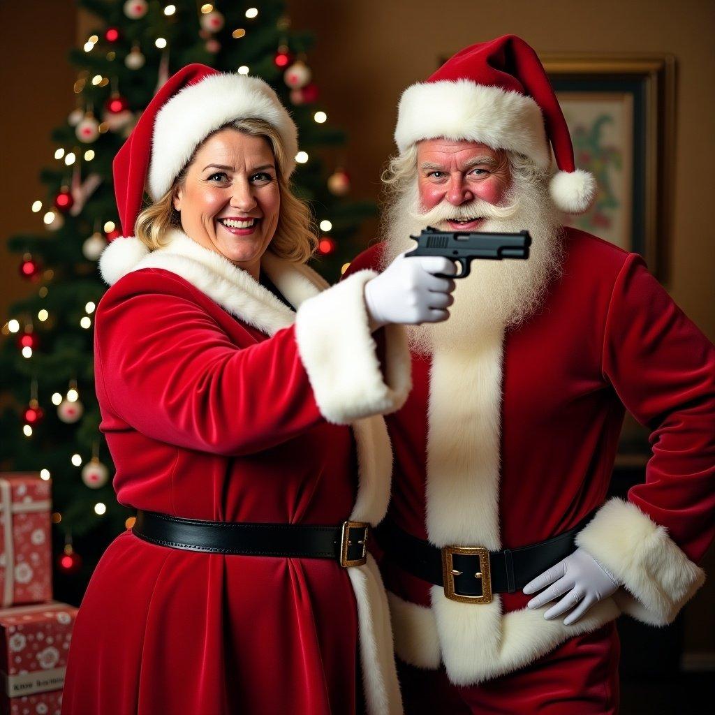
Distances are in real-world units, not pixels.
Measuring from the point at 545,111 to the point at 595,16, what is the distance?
9.39ft

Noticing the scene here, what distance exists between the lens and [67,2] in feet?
16.1

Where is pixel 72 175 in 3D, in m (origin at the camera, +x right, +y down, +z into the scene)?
(-1.17, -0.75, 3.71)

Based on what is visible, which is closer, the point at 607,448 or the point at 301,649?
the point at 301,649

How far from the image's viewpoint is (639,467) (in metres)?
4.42

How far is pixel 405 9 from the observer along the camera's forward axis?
4.72m

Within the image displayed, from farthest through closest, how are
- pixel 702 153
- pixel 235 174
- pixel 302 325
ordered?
pixel 702 153, pixel 235 174, pixel 302 325

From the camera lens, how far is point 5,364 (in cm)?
373

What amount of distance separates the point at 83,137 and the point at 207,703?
8.49 ft

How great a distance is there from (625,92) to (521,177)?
2873 millimetres

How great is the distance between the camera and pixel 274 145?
205 cm

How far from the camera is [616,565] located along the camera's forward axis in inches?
79.0

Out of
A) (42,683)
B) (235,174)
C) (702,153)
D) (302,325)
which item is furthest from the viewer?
(702,153)

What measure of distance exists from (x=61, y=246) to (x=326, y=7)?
1.98 metres

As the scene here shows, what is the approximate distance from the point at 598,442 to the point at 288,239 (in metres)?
0.89

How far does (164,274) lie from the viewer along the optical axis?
5.90 feet

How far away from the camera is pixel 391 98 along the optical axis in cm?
475

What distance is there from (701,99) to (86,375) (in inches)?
134

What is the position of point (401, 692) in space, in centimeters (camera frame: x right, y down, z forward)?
(11, 81, 219)

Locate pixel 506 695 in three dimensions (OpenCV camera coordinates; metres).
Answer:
(0.34, 0.78, 2.07)

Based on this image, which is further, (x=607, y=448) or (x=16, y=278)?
(x=16, y=278)

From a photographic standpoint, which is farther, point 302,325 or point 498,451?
point 498,451

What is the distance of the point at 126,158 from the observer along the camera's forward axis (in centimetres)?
210
